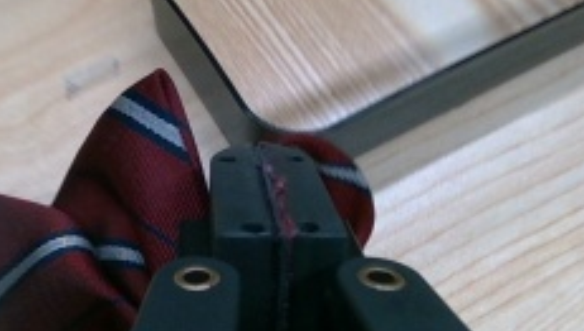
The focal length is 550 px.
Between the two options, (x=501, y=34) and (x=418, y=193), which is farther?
(x=501, y=34)

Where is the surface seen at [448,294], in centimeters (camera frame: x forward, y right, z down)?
(16.7, 4.4, 3.7)

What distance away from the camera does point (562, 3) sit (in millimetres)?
220

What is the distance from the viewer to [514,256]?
0.575 feet

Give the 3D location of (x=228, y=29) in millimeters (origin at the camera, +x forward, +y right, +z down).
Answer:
(196, -23, -49)

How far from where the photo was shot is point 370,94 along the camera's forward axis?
7.39 inches

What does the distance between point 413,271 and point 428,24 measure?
148mm

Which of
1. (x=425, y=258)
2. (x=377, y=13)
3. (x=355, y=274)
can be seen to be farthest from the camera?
(x=377, y=13)

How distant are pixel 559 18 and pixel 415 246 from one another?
85mm

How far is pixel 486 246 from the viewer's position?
6.92 inches

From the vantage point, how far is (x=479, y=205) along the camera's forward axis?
0.598 ft

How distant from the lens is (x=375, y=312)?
6.8 cm

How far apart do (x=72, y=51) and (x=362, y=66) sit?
0.347 ft

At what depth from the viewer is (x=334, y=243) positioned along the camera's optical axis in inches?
3.30

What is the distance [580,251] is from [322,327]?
12.4cm

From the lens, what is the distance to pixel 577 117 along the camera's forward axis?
0.670 feet

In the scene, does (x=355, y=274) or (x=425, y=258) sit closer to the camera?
(x=355, y=274)

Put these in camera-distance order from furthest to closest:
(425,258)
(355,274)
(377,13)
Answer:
(377,13)
(425,258)
(355,274)

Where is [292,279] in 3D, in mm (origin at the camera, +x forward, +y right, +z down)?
(84, 0, 17)

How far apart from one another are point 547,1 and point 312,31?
0.296 feet

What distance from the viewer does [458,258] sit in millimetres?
173

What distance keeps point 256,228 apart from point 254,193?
0.011m
